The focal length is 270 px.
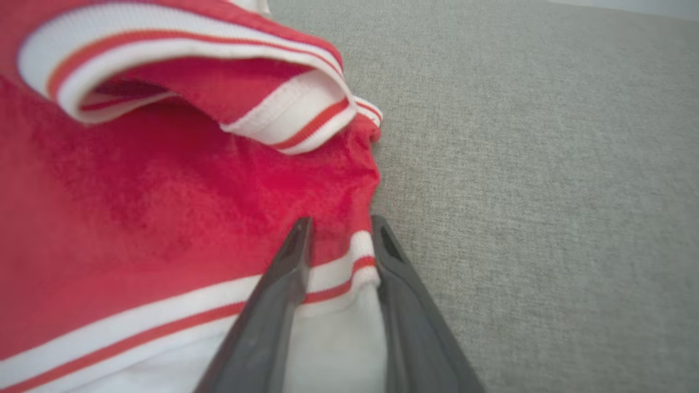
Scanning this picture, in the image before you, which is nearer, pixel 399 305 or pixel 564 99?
pixel 399 305

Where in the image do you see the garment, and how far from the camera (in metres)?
(163, 191), 0.111 metres

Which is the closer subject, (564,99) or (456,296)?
(456,296)

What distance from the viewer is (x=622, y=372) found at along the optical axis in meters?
0.079

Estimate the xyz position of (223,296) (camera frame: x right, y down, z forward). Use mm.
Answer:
(-46, 28, 95)

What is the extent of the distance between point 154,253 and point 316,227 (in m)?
0.064

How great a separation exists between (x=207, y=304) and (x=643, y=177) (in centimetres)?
18.4

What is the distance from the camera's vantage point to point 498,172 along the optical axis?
0.374 ft

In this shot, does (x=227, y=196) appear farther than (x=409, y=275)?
Yes

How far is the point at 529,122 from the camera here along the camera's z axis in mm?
127

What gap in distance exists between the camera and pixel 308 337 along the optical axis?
0.087 meters

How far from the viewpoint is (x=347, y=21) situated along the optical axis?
0.612ft

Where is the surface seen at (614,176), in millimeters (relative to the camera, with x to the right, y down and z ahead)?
(113, -18, 110)

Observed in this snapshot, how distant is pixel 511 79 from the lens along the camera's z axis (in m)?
0.142

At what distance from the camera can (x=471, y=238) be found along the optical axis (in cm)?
10.2

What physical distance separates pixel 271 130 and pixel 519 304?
0.101m

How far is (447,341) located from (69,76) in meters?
0.110

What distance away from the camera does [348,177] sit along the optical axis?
0.117 meters
